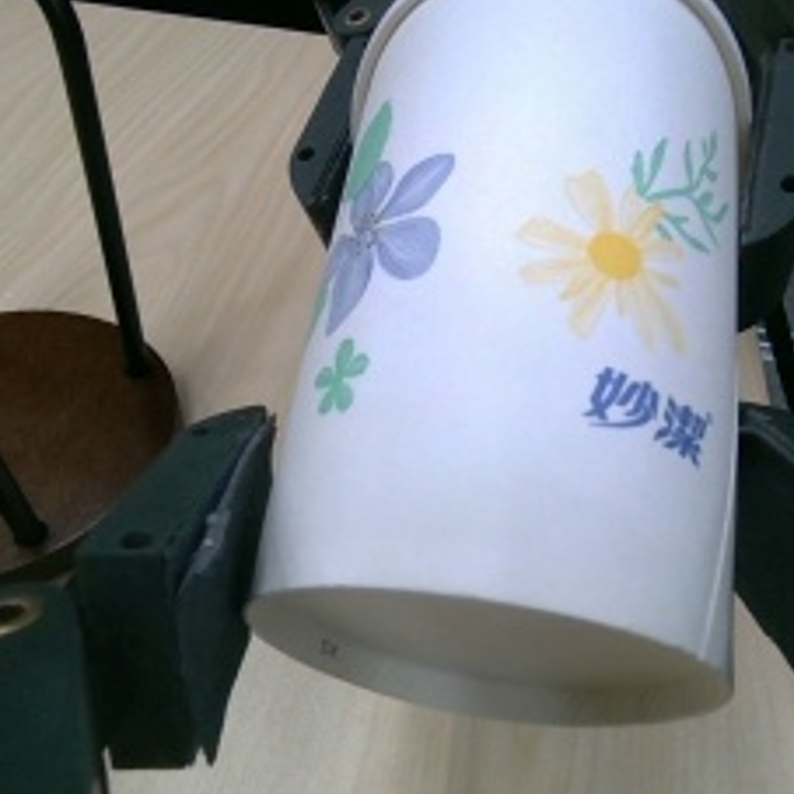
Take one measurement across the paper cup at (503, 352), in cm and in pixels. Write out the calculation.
True size ≈ 4.3 cm
Edges: (310, 347), (733, 360)
Size in pixels = √((733 − 310)² + (360 − 347)²) = 423 px
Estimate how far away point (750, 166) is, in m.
0.105
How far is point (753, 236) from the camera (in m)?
0.103
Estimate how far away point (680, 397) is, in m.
0.069
